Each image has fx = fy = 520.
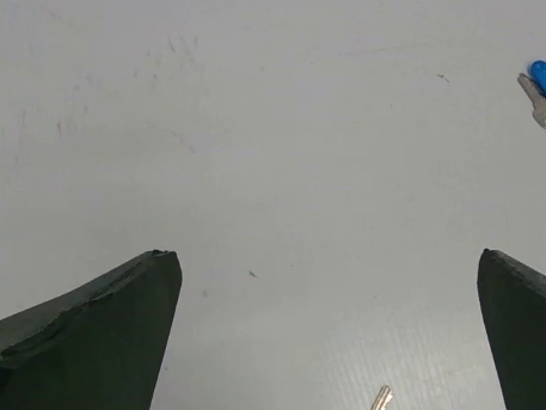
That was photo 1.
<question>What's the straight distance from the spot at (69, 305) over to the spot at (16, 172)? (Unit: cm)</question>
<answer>Just about 35.4 centimetres.</answer>
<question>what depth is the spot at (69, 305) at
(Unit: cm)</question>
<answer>About 10.4 centimetres from the camera.</answer>
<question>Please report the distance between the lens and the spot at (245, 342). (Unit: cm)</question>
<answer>37.0 centimetres from the camera.</answer>
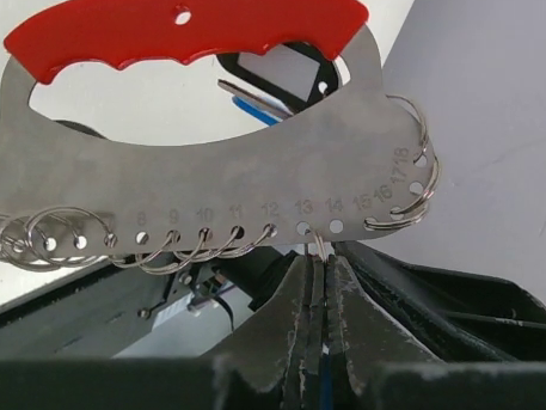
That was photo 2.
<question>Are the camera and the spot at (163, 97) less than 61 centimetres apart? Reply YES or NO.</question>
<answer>YES</answer>
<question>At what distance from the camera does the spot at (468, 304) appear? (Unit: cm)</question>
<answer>18.4 centimetres.</answer>
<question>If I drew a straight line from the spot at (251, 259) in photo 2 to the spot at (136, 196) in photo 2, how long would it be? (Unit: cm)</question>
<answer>Close to 44.5 centimetres.</answer>
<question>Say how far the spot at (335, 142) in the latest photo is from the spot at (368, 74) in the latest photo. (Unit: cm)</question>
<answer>About 2.4 centimetres.</answer>
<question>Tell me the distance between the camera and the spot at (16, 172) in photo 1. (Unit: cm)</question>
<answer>It's 41.9 centimetres away.</answer>
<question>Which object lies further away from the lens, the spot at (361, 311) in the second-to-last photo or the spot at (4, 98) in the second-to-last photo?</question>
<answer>Probably the spot at (4, 98) in the second-to-last photo.</answer>
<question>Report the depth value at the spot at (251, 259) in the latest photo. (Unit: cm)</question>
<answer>The spot at (251, 259) in the latest photo sits about 59.9 centimetres away.</answer>
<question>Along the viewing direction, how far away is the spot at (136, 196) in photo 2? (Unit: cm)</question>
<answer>Looks like 15.9 centimetres.</answer>
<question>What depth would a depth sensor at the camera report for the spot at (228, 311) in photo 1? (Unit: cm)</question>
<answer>The spot at (228, 311) in photo 1 sits about 37.8 centimetres away.</answer>
